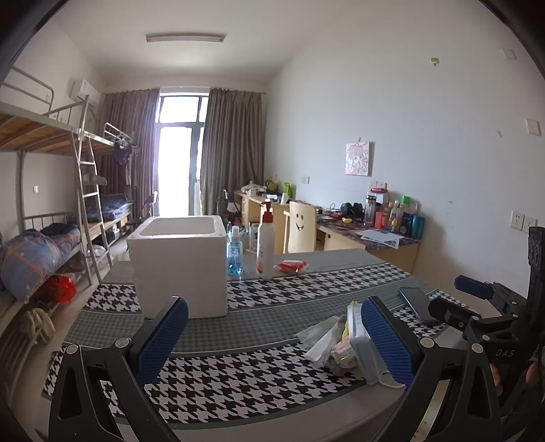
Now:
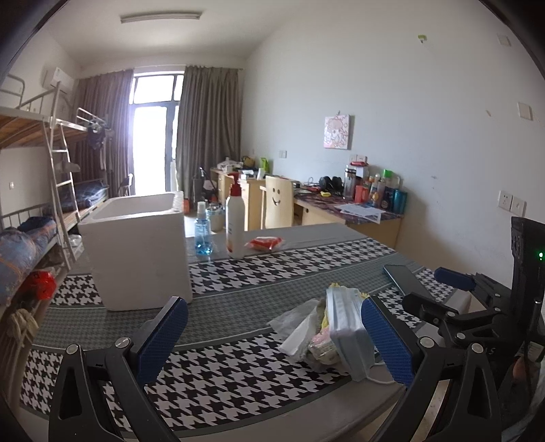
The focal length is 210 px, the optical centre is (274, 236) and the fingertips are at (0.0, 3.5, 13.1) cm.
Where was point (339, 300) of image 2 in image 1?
[358, 314]
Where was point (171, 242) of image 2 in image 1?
[214, 262]
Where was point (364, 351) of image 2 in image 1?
[377, 357]
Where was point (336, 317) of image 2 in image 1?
[355, 328]
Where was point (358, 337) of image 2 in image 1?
[373, 344]
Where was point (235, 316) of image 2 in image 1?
[266, 328]
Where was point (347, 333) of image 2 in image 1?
[364, 339]
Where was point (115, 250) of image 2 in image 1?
[161, 265]
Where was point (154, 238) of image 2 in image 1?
[199, 257]
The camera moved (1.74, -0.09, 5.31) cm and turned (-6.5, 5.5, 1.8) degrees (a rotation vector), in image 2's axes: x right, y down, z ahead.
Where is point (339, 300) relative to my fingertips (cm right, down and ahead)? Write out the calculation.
In image 1: (358, 314)
Lens distortion: too large to triangulate
Depth by eye ≈ 24.4 cm
Right of the camera ≈ 8.1 cm
Down from the camera ≈ 8.0 cm
From the fingertips = (right, down, depth) - fingertips = (8.1, 8.0, 24.4) - (0.0, 3.5, 13.1) = (8.1, 4.5, 11.3) cm
Between the fingers? no
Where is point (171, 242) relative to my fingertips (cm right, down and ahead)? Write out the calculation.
In image 1: (214, 262)
Lens distortion: too large to triangulate
Depth by eye ≈ 27.7 cm
Right of the camera ≈ -14.7 cm
Down from the camera ≈ 0.9 cm
From the fingertips = (right, down, depth) - fingertips = (-14.7, 0.9, 27.7) - (0.0, 3.5, 13.1) = (-14.7, -2.6, 14.6) cm
Between the fingers? no
